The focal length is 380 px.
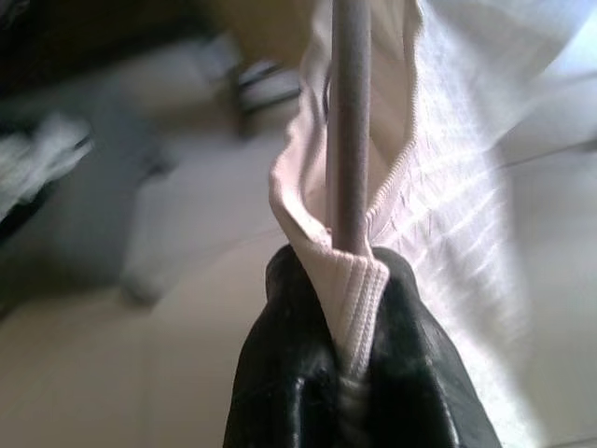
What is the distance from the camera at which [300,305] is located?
0.207ft

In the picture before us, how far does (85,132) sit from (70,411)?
63.1 centimetres

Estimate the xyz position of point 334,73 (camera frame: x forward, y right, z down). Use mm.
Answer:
(63, 6, -25)

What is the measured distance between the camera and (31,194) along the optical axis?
73.9 centimetres

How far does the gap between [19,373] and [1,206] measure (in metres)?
0.457

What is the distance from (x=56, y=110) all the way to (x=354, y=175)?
100.2 cm

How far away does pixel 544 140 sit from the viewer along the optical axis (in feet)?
2.947

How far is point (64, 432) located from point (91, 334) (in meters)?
0.209

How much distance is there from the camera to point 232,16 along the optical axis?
86.2 cm

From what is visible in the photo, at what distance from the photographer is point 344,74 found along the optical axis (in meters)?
0.062

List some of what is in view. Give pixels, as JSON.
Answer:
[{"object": "grey hanger", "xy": [352, 120]}]

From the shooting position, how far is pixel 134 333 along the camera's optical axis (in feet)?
2.929

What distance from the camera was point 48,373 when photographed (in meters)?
0.892

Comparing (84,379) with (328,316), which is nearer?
(328,316)

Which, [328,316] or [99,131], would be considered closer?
[328,316]

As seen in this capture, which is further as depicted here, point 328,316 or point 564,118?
point 564,118

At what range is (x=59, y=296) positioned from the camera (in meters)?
0.797

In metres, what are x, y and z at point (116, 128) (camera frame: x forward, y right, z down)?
(0.974, -0.477, -0.242)
